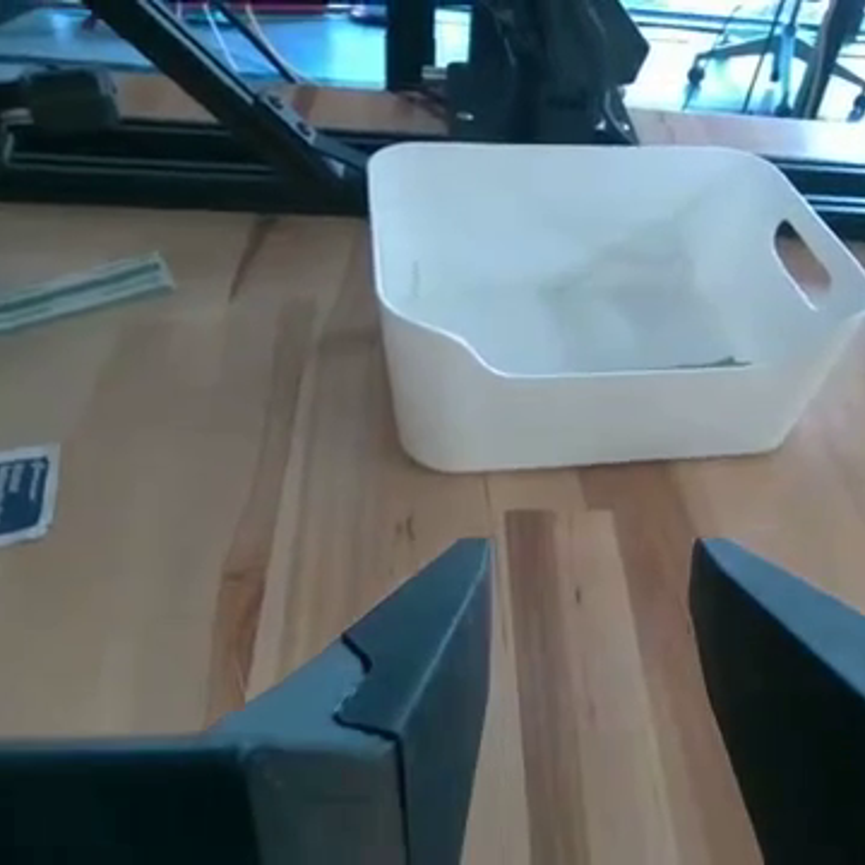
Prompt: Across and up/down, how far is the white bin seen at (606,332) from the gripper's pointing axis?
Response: 2.8 cm right; 3.5 cm down

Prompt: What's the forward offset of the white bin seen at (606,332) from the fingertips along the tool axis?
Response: 29.6 cm

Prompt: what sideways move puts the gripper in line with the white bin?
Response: 2.8 cm right

